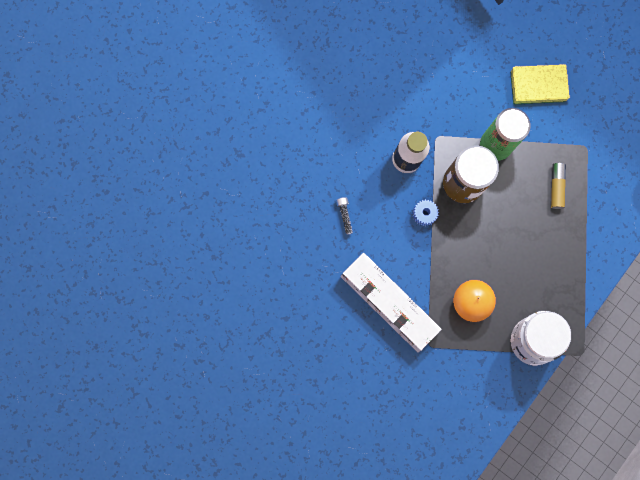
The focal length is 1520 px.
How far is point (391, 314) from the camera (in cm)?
230.5
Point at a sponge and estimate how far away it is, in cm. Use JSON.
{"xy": [539, 84], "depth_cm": 239.9}
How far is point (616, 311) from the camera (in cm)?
325.1
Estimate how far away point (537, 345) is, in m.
2.251
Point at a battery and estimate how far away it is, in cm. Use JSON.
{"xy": [558, 185], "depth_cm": 237.5}
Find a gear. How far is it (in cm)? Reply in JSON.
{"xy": [421, 216], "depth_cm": 234.7}
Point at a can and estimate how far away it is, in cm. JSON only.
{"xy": [470, 174], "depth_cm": 226.2}
